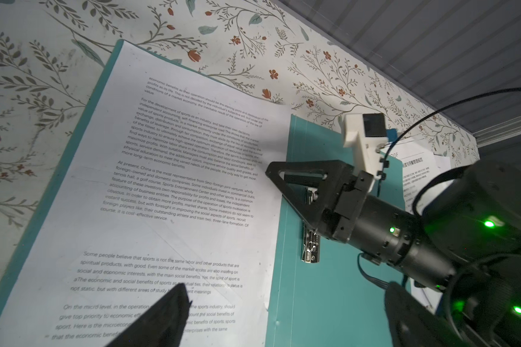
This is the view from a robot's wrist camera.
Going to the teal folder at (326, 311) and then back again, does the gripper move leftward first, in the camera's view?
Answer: No.
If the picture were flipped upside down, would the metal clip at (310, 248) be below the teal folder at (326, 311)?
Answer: Yes.
